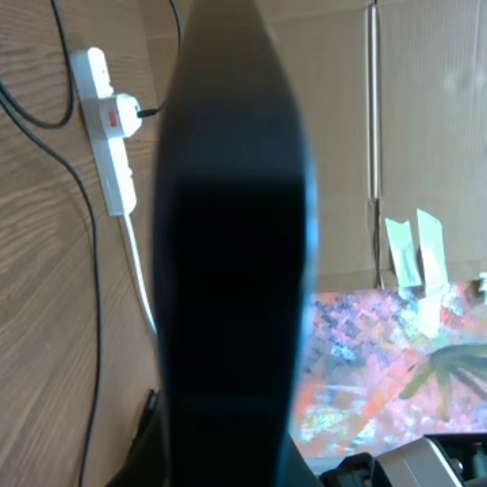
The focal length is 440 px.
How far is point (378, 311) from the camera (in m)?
1.078
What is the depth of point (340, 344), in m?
1.117
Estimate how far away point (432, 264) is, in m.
1.018
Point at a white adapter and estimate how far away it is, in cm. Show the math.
Pixel: (112, 122)
Edge pixels: (95, 48), (134, 207)
Size in pixels = sqrt((134 - 95)^2 + (207 - 48)^2) = 164 px
True size ≈ 20.4 cm
Depth = focal length * true size / size in pixels = 440 * 20.4 / 164 = 54.7 cm
